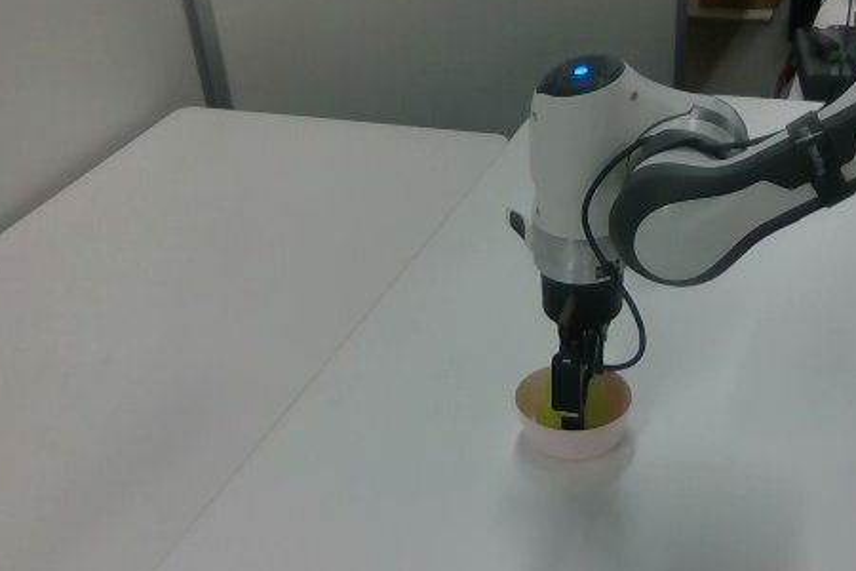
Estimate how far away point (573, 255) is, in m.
0.973
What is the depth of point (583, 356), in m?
1.051
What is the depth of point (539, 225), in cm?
98.0
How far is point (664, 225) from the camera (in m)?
0.839
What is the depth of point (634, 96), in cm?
89.6
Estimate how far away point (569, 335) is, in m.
1.040
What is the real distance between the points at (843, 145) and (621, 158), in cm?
18.8
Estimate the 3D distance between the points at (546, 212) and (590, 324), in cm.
11.9
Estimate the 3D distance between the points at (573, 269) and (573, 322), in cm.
6.3
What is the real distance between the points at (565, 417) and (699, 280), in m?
0.250
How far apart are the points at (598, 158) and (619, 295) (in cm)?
15.7
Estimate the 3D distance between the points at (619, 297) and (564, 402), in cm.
10.7
